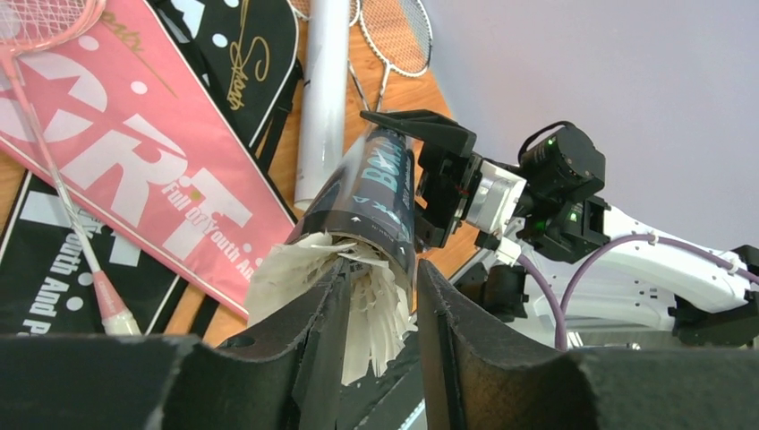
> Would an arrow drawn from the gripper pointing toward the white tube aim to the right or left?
left
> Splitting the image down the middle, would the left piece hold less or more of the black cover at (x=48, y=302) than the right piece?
more
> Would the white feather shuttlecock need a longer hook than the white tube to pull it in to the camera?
no
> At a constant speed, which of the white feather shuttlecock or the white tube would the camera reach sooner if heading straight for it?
the white feather shuttlecock
